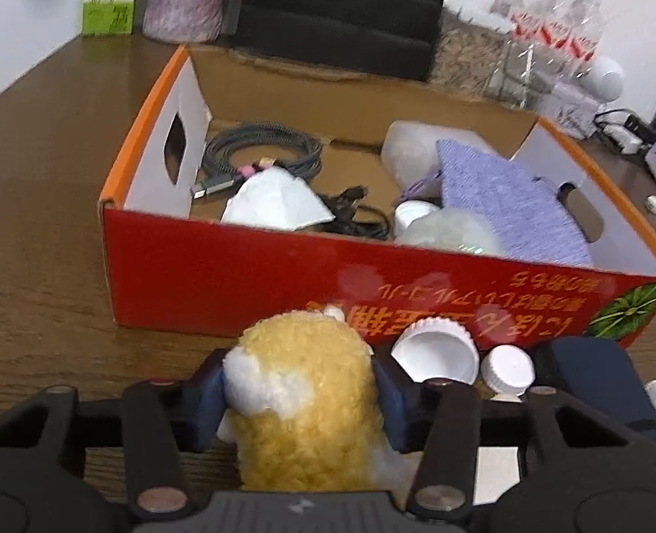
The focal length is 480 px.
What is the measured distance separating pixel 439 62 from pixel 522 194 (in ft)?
1.17

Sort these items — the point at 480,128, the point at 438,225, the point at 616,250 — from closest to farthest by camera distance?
the point at 438,225, the point at 616,250, the point at 480,128

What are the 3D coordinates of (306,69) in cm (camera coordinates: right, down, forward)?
(-1.6, -15.8, 36.0)

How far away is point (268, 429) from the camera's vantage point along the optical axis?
0.395 feet

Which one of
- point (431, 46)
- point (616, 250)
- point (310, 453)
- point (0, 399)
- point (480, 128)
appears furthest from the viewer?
point (431, 46)

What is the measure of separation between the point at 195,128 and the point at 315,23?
317 millimetres

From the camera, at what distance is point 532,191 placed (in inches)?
13.14

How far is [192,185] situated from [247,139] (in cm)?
8.6

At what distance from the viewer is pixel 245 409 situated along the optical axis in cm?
12.4

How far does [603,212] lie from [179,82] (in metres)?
0.33

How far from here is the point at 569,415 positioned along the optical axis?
0.09 metres

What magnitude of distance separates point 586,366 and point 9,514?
25.9 cm

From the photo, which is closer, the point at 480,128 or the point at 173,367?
the point at 173,367

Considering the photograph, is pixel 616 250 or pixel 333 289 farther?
pixel 616 250

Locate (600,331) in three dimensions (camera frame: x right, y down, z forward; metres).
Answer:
(0.171, 0.042, 0.261)

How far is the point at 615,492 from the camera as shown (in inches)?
2.20

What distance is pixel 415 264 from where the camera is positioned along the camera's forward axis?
19.9cm

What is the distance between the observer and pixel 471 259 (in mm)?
200

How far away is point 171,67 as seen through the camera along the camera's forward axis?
0.29 m

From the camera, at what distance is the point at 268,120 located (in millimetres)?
387

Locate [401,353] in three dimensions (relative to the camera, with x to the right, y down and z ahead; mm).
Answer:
(34, 40, 215)

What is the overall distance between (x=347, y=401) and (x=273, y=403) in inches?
0.77
